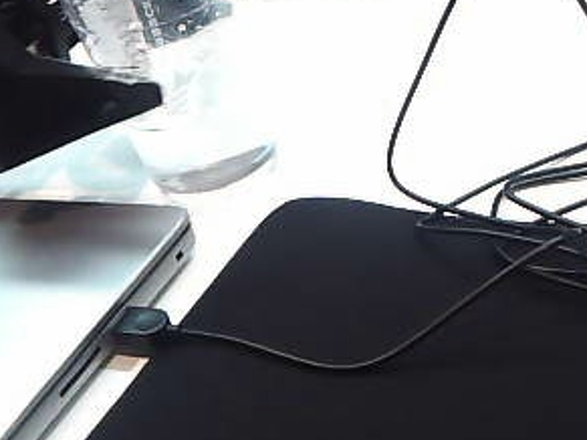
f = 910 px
**Question:** If you measured from the camera, would the spot at pixel [105, 273] or the spot at pixel [315, 386] be closer? Answer in a sentence.
**Answer:** Between the spot at pixel [105, 273] and the spot at pixel [315, 386], the one that comes first in depth is the spot at pixel [315, 386].

**Question:** Which one is more distant from the lens: the cup at [154, 1] or the spot at pixel [531, 346]? Answer in a sentence.
**Answer:** Given the cup at [154, 1] and the spot at pixel [531, 346], the farther one from the lens is the cup at [154, 1].

**Question:** How far is the spot at pixel [471, 366] from where the picture was taken? Answer in a sentence.
**Answer:** The spot at pixel [471, 366] lies at roughly 29cm from the camera.

**Question:** Which one's further back, the spot at pixel [291, 311] or the spot at pixel [567, 89]? Answer in a sentence.
**Answer:** From the camera's viewpoint, the farther of the spot at pixel [291, 311] and the spot at pixel [567, 89] is the spot at pixel [567, 89].

**Question:** what's the real distance the spot at pixel [105, 273] to the cup at [154, 1]
Answer in a sentence.
**Answer:** The Euclidean distance from the spot at pixel [105, 273] to the cup at [154, 1] measures 11cm.

**Question:** Find the depth of the spot at pixel [313, 426]. Answer in a sentence.
**Answer:** Measured from the camera, the spot at pixel [313, 426] is 29cm away.

**Question:** Can you estimate how far the spot at pixel [567, 89] is from the spot at pixel [313, 426]? Answer in a sentence.
**Answer:** A straight line from the spot at pixel [313, 426] to the spot at pixel [567, 89] would be 24cm long.

